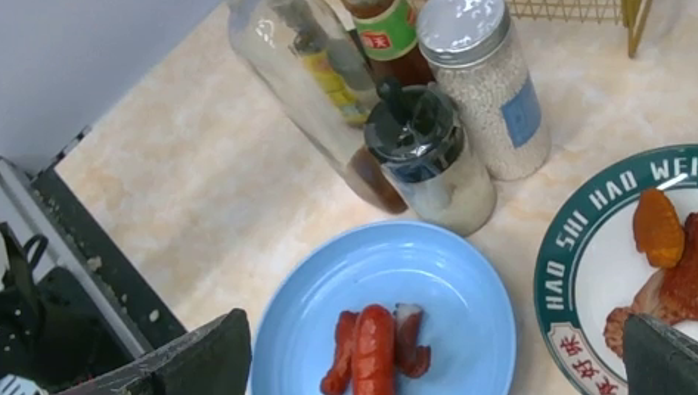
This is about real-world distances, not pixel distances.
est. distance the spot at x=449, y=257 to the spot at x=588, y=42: 22.4 cm.
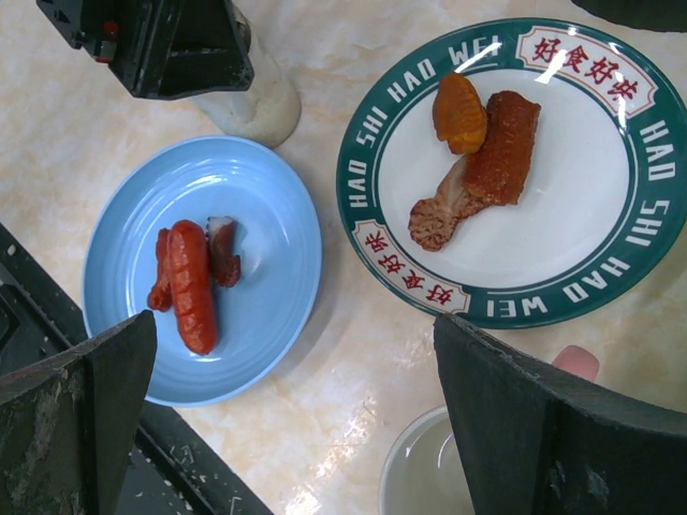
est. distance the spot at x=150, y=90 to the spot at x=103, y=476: 18.1 cm.
